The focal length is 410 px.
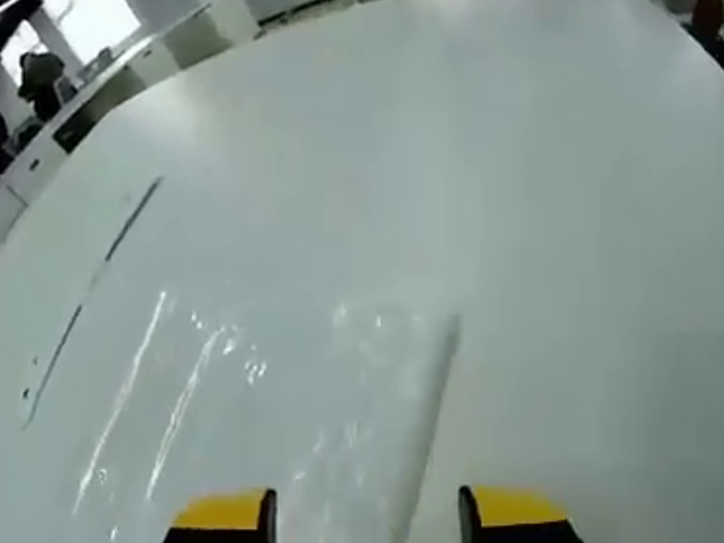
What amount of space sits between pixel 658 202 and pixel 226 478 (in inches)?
10.53

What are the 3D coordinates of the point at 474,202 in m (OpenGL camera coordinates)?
(0.064, 0.040, -0.225)

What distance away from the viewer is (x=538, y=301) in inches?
6.88

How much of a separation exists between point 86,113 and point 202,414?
3.388 metres

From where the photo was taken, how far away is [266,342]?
21.6 centimetres

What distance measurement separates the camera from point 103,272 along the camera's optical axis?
34.2 cm

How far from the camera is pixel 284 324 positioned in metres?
0.219

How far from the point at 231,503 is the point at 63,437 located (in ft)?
0.814

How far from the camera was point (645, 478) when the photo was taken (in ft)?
0.366

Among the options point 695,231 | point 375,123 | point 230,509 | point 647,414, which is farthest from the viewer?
point 375,123

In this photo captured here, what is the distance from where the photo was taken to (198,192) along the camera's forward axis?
35.4 centimetres

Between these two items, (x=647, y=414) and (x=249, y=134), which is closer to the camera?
(x=647, y=414)

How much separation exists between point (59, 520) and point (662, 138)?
0.479m

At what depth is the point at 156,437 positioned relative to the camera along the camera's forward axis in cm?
20.1

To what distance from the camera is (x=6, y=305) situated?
1.435 ft

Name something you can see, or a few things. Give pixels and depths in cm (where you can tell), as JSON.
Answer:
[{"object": "clear resealable bag", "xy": [309, 415]}, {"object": "white table", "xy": [542, 183], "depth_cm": 21.7}]

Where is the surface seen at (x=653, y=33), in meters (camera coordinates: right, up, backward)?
(0.298, 0.252, -0.290)

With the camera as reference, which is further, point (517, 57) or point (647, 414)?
point (517, 57)
